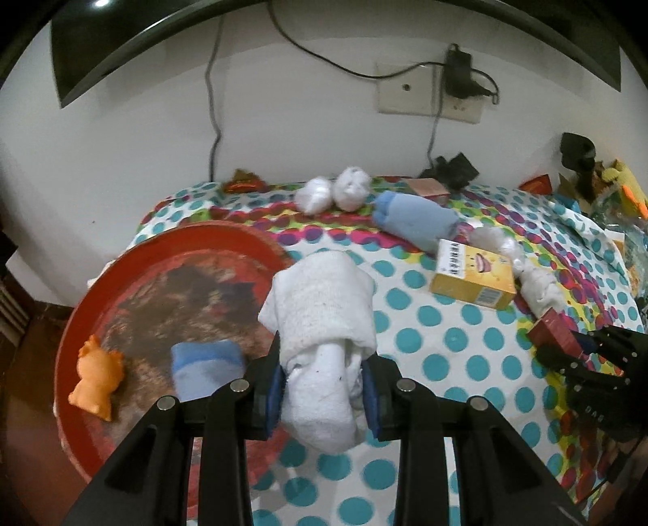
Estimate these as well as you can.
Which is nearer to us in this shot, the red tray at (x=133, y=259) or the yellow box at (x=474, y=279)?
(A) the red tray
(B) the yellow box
B
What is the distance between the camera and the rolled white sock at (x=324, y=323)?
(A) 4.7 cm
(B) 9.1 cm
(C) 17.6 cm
B
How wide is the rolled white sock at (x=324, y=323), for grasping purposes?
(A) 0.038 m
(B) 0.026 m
A
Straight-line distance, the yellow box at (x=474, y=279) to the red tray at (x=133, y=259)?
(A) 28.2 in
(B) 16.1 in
B
